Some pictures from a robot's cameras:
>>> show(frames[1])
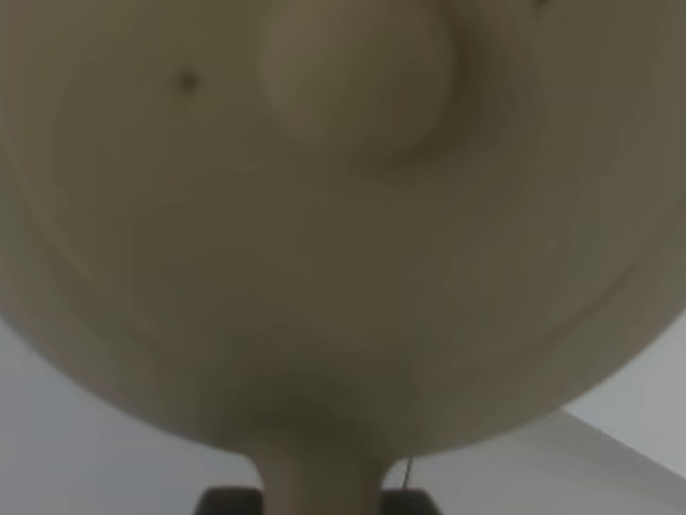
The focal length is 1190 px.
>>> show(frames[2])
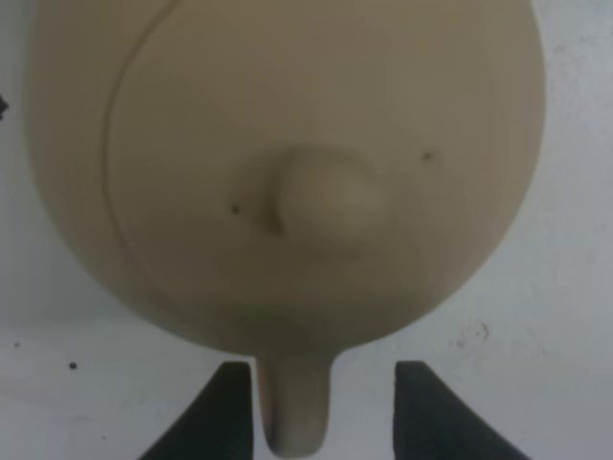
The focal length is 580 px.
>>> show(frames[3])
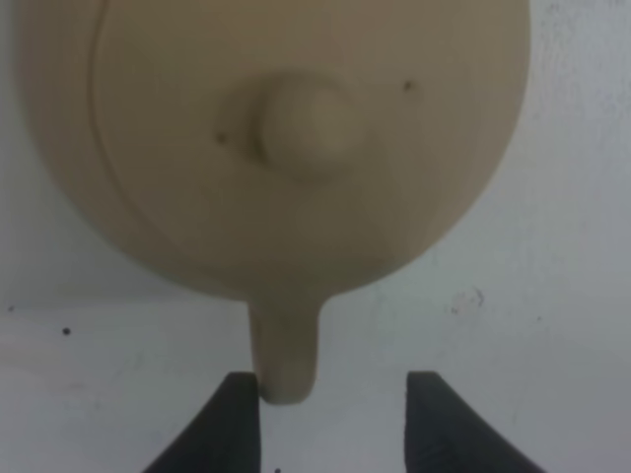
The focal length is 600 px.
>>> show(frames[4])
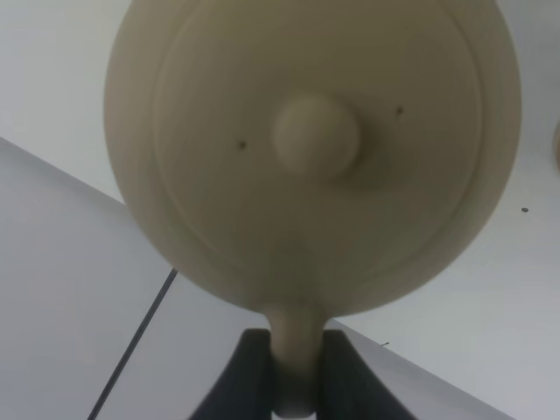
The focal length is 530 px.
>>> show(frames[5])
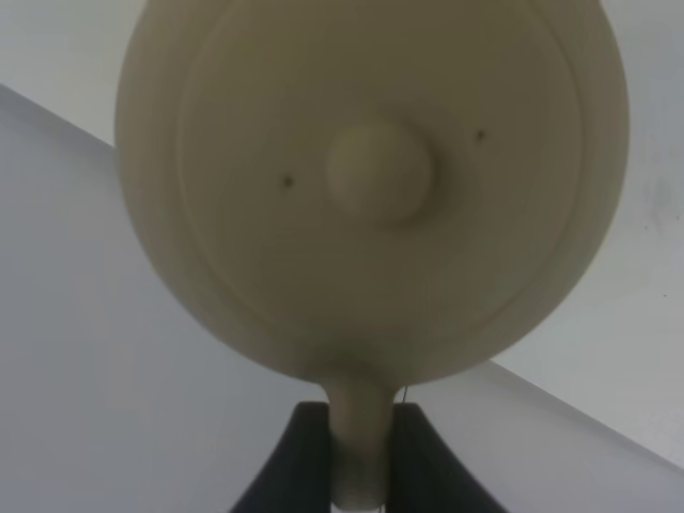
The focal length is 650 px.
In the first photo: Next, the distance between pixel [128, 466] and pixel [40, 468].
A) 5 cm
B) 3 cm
B) 3 cm
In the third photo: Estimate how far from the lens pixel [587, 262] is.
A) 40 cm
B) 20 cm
B) 20 cm
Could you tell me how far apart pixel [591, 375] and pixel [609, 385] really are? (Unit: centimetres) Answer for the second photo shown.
1 cm.
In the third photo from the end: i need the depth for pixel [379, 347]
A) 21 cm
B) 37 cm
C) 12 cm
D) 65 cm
A) 21 cm
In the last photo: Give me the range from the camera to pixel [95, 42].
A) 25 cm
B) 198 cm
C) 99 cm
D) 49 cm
A) 25 cm
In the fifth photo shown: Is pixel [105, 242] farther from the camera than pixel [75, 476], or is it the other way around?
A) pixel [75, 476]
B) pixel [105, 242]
A) pixel [75, 476]
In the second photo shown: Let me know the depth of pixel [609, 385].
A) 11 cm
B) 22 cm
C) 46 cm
B) 22 cm
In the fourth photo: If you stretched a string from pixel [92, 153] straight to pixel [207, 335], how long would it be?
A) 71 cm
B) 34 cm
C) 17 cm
C) 17 cm
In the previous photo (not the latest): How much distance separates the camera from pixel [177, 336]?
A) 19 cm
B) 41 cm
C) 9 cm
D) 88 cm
B) 41 cm
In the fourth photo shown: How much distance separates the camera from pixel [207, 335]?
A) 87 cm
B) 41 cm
B) 41 cm
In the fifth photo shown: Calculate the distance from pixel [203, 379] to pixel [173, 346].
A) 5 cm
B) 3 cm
B) 3 cm
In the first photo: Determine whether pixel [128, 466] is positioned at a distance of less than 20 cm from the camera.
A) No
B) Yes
A) No
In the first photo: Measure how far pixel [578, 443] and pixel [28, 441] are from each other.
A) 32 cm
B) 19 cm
B) 19 cm
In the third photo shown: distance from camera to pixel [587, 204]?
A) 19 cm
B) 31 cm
A) 19 cm
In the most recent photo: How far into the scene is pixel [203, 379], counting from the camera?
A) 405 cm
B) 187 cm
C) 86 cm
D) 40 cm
D) 40 cm
